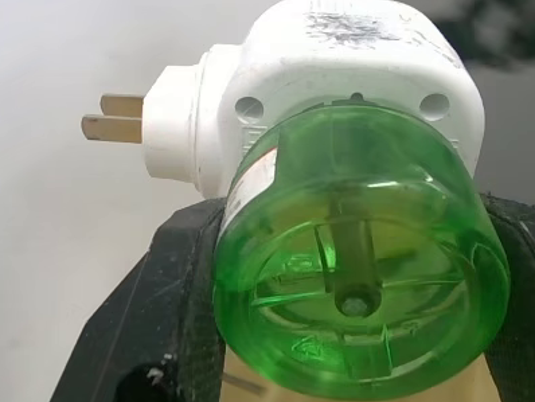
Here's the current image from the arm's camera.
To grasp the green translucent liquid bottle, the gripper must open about 3.7 cm.
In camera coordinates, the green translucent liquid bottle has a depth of 7.2 cm.
